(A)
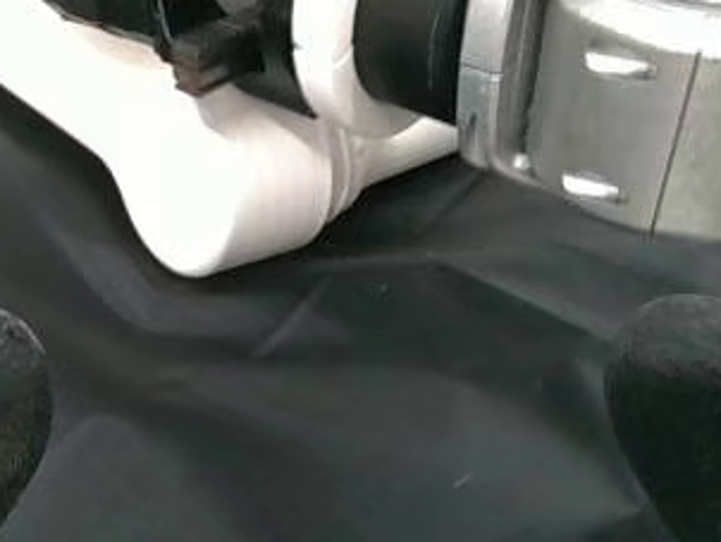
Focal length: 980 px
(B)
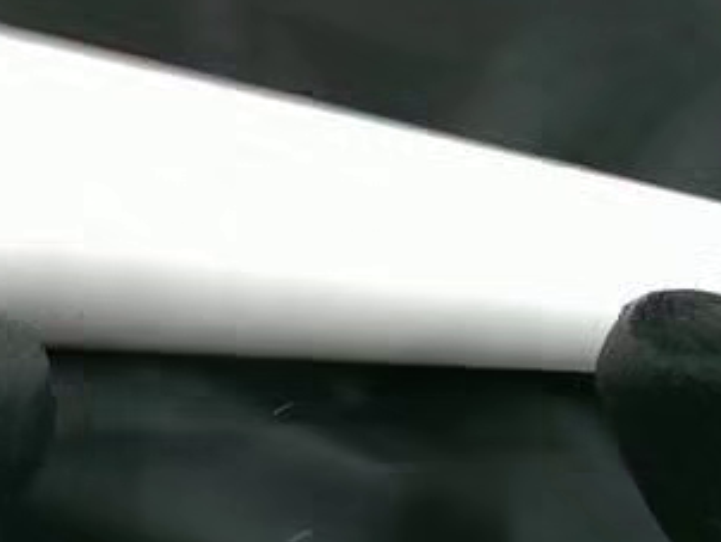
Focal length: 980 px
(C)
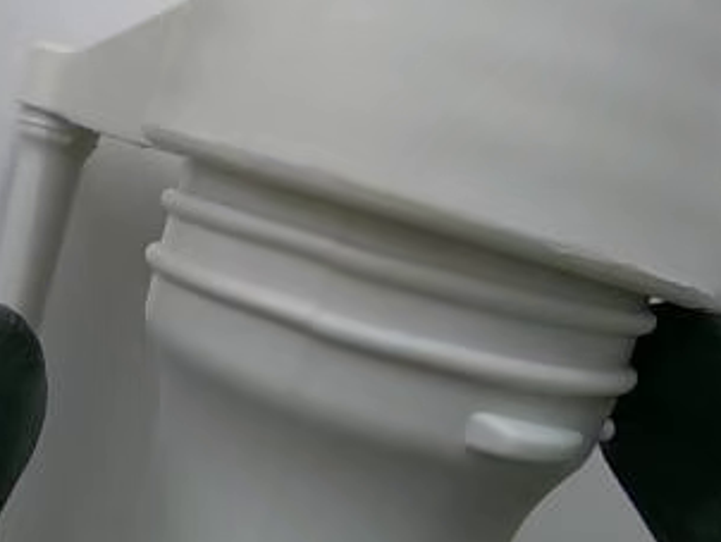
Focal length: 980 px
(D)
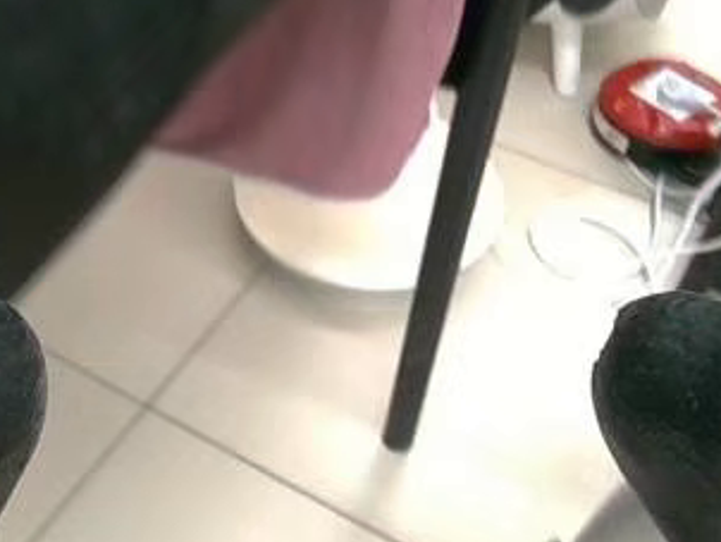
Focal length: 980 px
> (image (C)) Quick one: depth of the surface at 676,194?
Approx. 0.073 m
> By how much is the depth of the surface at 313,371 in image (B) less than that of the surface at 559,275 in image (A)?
0.151 m
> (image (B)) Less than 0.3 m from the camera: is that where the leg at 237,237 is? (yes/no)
Yes
